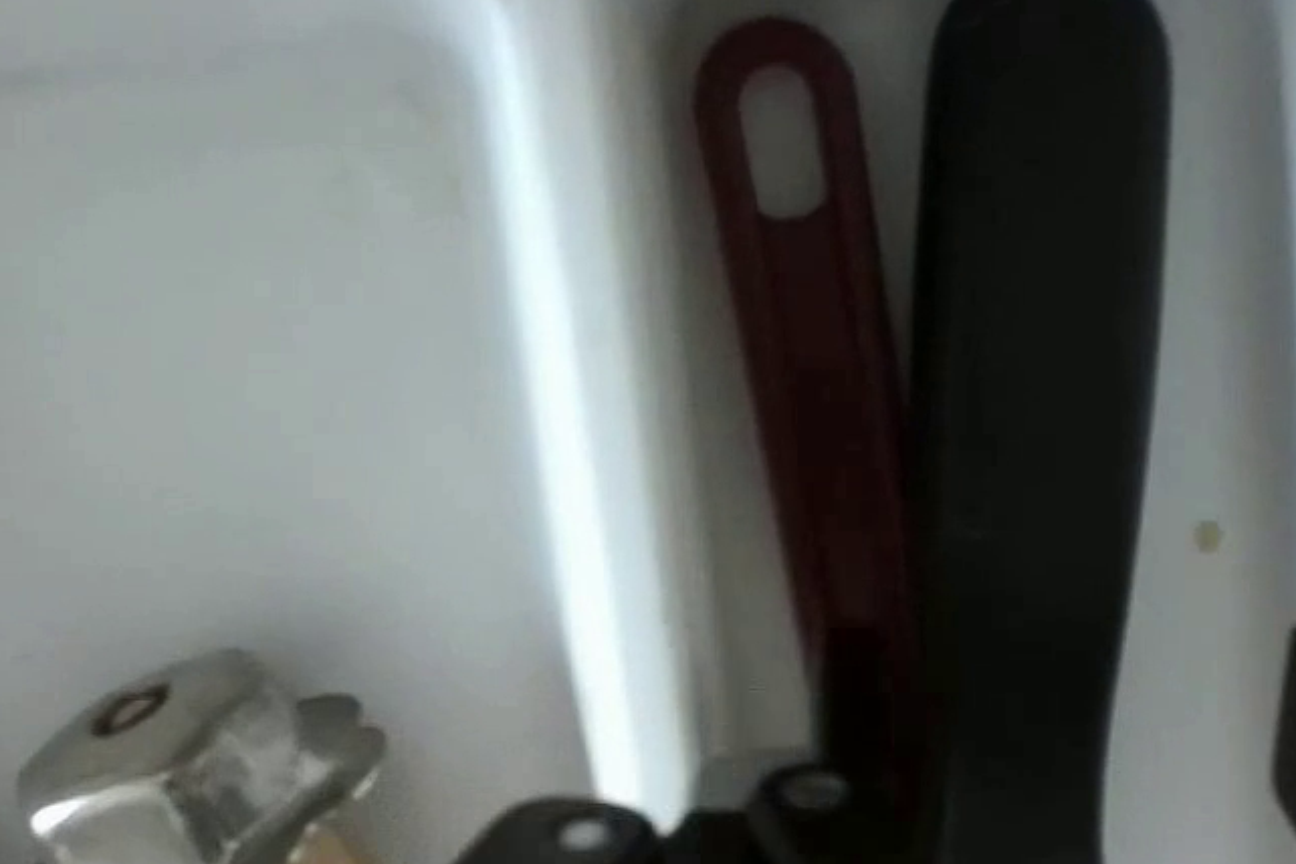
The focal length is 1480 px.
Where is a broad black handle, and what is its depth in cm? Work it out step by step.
Pixel: (1052, 75)
Edges: (910, 469), (1142, 478)
Apparent size = sqrt((1142 - 910)^2 + (478 - 469)^2) = 232 px
True size ≈ 2.9 cm
Depth = focal length * true size / apparent size = 1480 * 2.9 / 232 = 18.5 cm
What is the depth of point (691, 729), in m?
0.17
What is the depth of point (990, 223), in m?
0.18
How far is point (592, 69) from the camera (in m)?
0.14
